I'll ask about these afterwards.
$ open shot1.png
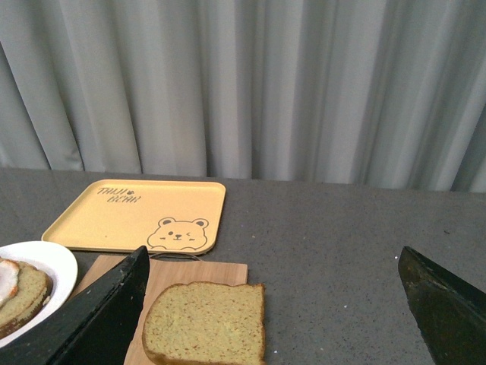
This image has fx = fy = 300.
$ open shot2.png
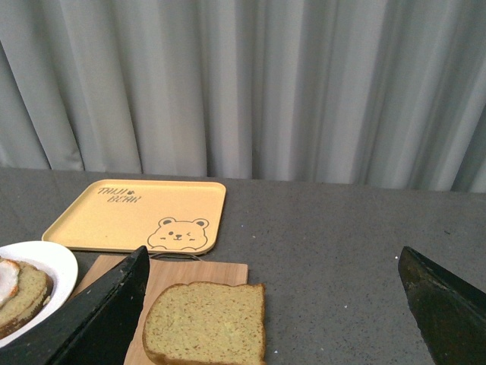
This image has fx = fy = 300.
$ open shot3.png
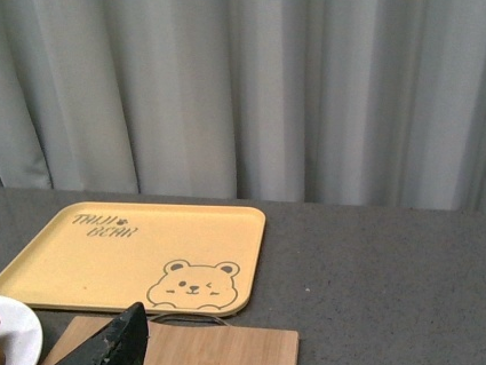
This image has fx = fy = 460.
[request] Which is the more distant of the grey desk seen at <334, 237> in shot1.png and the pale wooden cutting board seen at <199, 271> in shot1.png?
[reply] The grey desk
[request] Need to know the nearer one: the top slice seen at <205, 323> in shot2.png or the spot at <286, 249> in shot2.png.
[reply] The top slice seen at <205, 323> in shot2.png
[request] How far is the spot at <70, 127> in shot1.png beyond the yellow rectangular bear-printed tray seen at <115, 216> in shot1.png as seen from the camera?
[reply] About 12.5 cm
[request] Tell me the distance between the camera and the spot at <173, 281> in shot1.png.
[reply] About 44.2 cm
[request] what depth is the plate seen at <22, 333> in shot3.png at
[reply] About 46.8 cm
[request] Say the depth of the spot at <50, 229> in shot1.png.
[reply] About 55.2 cm
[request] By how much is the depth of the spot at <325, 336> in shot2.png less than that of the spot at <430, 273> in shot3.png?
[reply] 16.5 cm
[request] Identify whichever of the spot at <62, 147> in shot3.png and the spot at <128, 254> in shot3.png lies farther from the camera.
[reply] The spot at <62, 147> in shot3.png
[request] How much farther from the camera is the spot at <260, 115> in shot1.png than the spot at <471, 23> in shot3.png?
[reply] 12.8 cm
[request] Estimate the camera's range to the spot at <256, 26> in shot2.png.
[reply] About 59.6 cm
